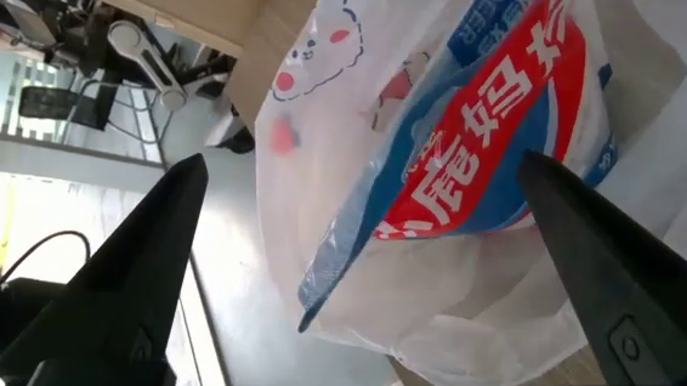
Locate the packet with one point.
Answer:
(475, 140)

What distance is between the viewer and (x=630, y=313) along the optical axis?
0.08 metres

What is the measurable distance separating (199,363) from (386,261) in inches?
77.90

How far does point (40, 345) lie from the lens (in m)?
0.06

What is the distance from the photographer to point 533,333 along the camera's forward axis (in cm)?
19.7

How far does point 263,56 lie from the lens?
1.516 ft

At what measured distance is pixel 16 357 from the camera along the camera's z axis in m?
0.06

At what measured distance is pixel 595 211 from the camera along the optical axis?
9.1 cm

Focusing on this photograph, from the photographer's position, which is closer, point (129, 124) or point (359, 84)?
point (359, 84)

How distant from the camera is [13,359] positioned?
0.196 feet

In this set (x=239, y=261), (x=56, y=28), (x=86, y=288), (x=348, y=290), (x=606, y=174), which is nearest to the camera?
(x=86, y=288)

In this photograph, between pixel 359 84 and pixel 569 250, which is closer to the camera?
pixel 569 250

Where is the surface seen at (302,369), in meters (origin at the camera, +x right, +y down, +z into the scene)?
(-0.149, 0.648, 1.456)

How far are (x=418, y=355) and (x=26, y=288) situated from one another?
36.5cm

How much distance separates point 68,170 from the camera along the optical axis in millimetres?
2376

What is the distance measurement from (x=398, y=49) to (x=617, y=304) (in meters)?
0.17

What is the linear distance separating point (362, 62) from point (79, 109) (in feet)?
10.11

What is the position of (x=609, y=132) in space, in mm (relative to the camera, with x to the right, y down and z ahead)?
(119, -27, 180)

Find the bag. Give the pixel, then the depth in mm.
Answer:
(305, 152), 265 mm
